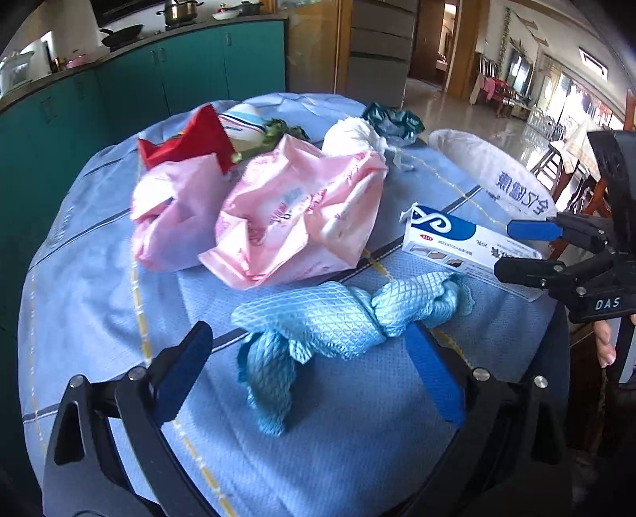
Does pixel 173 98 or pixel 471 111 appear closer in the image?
pixel 173 98

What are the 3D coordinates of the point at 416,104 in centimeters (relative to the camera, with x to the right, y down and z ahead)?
(117.4, -164.3, 209.2)

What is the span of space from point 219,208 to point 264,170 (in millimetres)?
39

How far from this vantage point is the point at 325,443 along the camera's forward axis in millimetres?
93

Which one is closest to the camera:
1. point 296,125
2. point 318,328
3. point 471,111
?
point 318,328

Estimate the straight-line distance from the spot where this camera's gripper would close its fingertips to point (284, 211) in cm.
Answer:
6.2

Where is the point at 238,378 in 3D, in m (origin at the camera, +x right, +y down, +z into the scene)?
(-0.036, 0.063, 0.111)

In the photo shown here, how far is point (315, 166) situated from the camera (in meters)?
0.145

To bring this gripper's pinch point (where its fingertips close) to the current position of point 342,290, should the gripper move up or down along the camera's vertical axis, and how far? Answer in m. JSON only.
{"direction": "up", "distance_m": 0.019}

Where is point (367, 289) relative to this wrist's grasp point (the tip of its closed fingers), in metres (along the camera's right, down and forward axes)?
(0.037, -0.014, 0.019)

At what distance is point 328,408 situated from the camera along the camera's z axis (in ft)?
0.345

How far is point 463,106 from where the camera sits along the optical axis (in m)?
2.500

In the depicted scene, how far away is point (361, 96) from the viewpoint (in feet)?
5.202

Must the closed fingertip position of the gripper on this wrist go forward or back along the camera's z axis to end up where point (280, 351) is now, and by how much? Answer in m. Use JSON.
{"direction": "back", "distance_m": 0.027}

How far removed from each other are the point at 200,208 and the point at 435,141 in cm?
38.4

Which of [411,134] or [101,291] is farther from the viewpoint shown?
[411,134]

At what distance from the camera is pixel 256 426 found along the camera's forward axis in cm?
9.8

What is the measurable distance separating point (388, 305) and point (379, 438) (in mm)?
70

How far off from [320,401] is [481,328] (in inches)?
4.55

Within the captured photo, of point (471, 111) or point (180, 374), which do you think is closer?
point (180, 374)

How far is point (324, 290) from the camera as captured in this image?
0.370 ft

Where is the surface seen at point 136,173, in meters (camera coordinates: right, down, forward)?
(-0.218, -0.104, 0.241)

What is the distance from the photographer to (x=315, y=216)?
0.132 meters

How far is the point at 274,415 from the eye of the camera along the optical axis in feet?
0.315

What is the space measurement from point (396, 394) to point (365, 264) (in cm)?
8.7

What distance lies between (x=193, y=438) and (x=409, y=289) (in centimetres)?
13.6

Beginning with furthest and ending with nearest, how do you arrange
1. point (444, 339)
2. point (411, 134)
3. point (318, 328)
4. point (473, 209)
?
1. point (411, 134)
2. point (473, 209)
3. point (444, 339)
4. point (318, 328)
